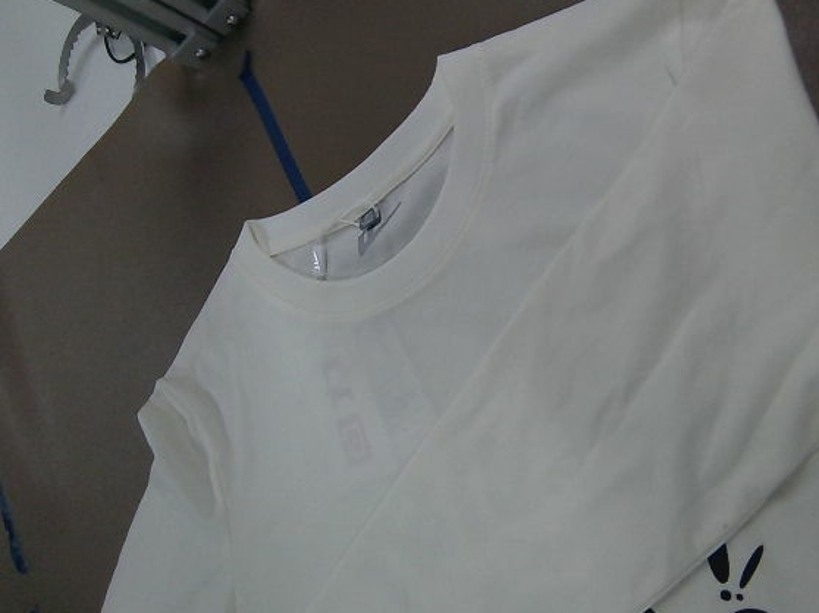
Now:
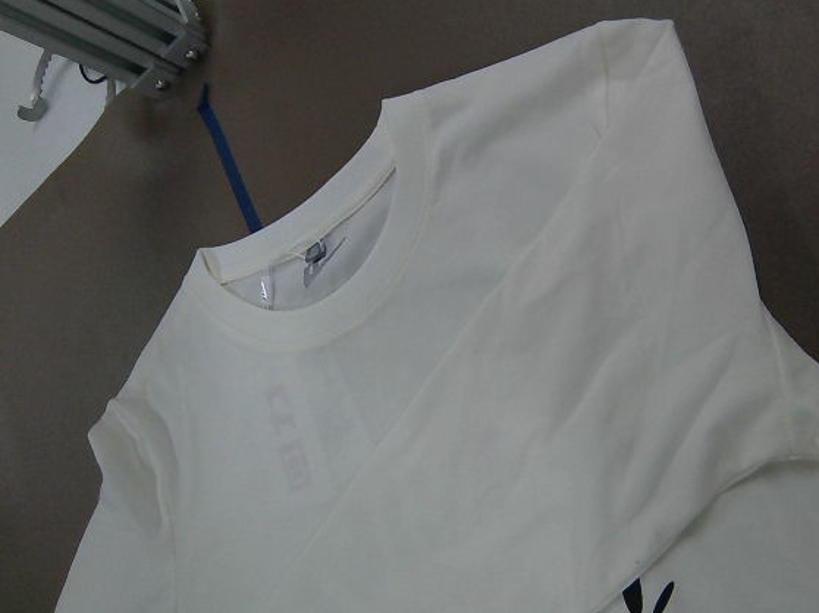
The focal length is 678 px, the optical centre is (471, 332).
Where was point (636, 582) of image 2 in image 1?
[722, 547]
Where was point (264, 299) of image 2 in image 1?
[317, 270]
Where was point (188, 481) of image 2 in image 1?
[242, 459]
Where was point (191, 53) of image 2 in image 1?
[232, 19]
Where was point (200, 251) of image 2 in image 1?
[247, 224]
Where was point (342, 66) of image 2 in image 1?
[392, 25]
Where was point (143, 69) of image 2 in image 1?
[183, 37]
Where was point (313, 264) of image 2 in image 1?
[367, 231]
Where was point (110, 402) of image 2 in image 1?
[158, 382]
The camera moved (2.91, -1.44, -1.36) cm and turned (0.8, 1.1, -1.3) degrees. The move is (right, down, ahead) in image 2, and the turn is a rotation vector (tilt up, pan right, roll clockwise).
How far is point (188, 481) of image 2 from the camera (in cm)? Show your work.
Match in image 1: (242, 459)
Lens distortion: small
With the camera's turn undone = (242, 459) rotated by (-0.8, -1.1, 1.3) degrees = (224, 464)
Shift in x = 224 − 188 = 36 px
Pixels from centre = 224 − 471 = -247 px
Depth = (focal length × move right − pixels from centre × move ahead) / shift = (678 × 2.91 − (-247) × (-1.36)) / 36 = (1972.98 − 335.92) / 36 = 1637.06 / 36 = 45.5 cm
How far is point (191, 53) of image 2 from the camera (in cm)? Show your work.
Match in image 1: (232, 19)
Lens distortion: small
With the camera's turn undone = (232, 19) rotated by (-0.8, -1.1, 1.3) degrees = (226, 23)
Shift in x = 226 − 191 = 35 px
Pixels from centre = 226 − 471 = -245 px
Depth = (focal length × move right − pixels from centre × move ahead) / shift = (678 × 2.91 − (-245) × (-1.36)) / 35 = (1972.98 − 333.2) / 35 = 1639.78 / 35 = 46.9 cm
